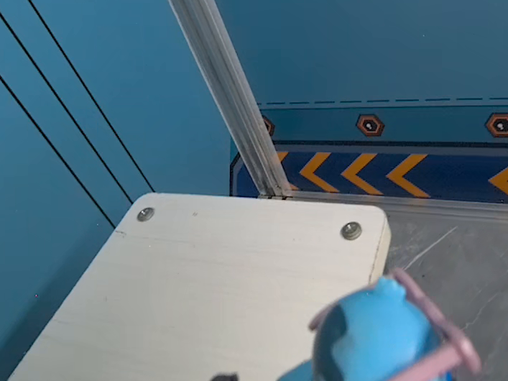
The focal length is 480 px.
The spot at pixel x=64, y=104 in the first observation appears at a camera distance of 0.571 m.
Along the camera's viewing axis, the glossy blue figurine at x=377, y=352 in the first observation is 0.076 m out.
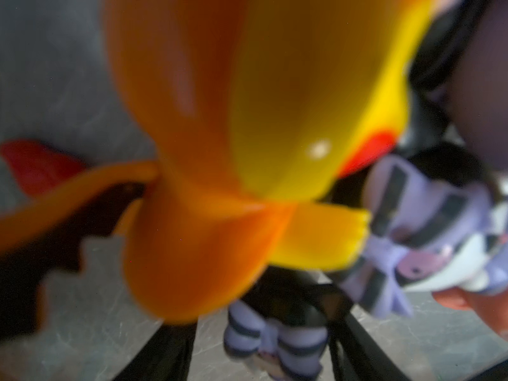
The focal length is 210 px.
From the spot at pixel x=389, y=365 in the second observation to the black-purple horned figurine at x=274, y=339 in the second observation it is 0.033 m.
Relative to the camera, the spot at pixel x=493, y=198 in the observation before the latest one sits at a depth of 0.731 m.
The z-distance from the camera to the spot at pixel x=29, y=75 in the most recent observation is 0.050 m.
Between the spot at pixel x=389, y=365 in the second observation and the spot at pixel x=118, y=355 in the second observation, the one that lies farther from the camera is the spot at pixel x=118, y=355 in the second observation.
